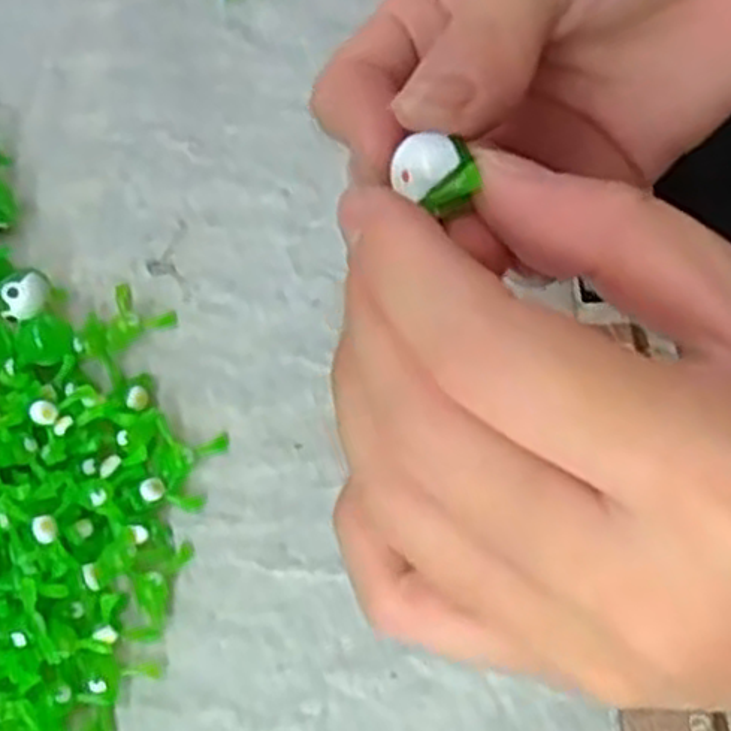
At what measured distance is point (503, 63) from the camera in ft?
0.592

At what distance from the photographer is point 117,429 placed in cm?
27.2

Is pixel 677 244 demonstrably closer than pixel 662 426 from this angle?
No

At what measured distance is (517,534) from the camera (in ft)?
0.487

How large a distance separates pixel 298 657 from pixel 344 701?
0.050 feet

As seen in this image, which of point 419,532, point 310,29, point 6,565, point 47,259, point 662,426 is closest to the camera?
point 662,426

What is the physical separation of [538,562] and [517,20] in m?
0.096

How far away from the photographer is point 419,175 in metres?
0.175

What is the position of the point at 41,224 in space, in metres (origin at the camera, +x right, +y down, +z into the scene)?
(-0.096, -0.042, 0.300)

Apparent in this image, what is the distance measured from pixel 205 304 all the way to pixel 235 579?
0.252ft

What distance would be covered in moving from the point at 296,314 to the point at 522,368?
0.528 ft

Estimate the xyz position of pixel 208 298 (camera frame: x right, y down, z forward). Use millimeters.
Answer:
(-45, -19, 295)

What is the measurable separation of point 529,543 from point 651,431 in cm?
2.5

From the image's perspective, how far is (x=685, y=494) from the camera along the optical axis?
0.132 m

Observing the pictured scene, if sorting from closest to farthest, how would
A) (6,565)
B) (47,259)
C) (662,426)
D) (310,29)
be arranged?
(662,426)
(6,565)
(47,259)
(310,29)

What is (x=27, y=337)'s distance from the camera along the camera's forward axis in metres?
0.275

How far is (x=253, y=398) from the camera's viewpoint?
0.285 m

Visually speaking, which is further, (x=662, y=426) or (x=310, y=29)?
(x=310, y=29)

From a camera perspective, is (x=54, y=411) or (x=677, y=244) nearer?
(x=677, y=244)

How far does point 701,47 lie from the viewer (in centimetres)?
21.2

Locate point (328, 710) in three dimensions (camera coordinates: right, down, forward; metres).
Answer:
(-0.009, 0.083, 0.260)

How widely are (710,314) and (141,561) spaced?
0.163 m

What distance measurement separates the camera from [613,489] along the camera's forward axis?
13.8cm
